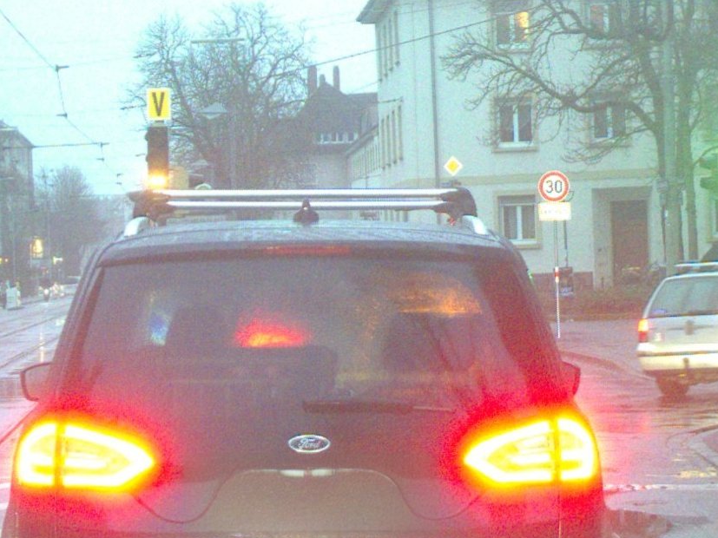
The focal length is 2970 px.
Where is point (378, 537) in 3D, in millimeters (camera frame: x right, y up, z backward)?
(55, -721, -8033)

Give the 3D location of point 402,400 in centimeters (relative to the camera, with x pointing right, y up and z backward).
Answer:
(12, -36, -814)

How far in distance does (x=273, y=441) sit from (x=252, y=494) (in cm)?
16

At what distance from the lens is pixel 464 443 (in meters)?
8.09

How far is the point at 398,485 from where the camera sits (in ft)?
26.4

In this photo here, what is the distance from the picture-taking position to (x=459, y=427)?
8.07m

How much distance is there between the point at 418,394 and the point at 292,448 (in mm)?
373

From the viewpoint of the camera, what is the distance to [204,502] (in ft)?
26.6

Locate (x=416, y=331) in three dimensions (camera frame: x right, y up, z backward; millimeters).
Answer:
(157, -172, -8202)

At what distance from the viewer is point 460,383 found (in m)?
8.09

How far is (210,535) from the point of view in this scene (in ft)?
26.5

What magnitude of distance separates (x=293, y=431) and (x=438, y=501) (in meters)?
0.44

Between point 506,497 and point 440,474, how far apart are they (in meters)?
0.19

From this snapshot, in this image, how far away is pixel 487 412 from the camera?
810 cm

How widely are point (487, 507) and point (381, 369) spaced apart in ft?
1.55

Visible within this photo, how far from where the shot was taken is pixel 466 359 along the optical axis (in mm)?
8162

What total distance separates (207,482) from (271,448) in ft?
0.63

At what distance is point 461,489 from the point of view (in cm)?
810
